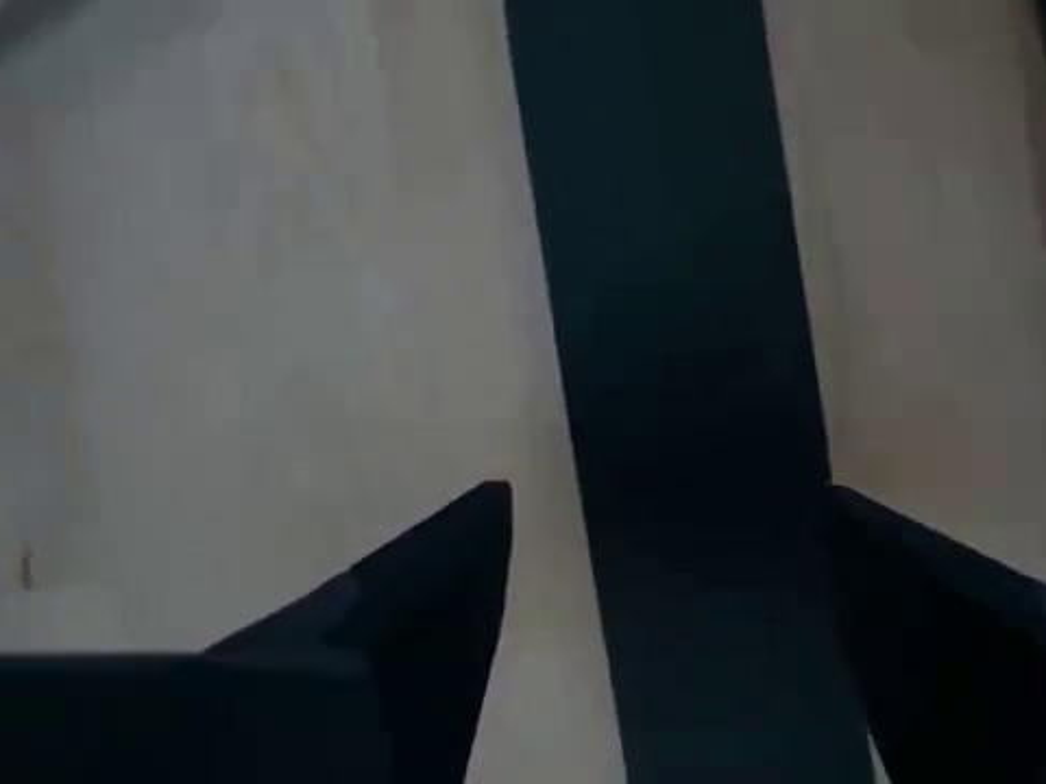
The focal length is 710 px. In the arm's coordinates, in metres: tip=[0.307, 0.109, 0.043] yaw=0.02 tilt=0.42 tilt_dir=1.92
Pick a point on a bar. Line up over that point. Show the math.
Bar: pixel (665, 351)
Where the gripper would land: (669, 488)
Gap right in the image ≈ 0.000 m
Gap up in the image ≈ 0.029 m
Image right, in the arm's axes = (cos(yaw), sin(yaw)) = (cos(0.02), sin(0.02)) = (1.000, 0.020)
Image up, in the arm's axes = (-sin(yaw), cos(yaw)) = (-0.020, 1.000)
Move = gap right × image right + gap up × image up = 0.000 × (1.000, 0.020) + 0.029 × (-0.020, 1.000) = (-0.001, 0.029) m
New position = tip + move = (0.307, 0.109) + (-0.001, 0.029) = (0.306, 0.138) m
Distance to move = √((-0.001)² + 0.029²) = 0.029 m
Lined up already (within 0.02 m)? 0.029 ≥ 0.02, so no
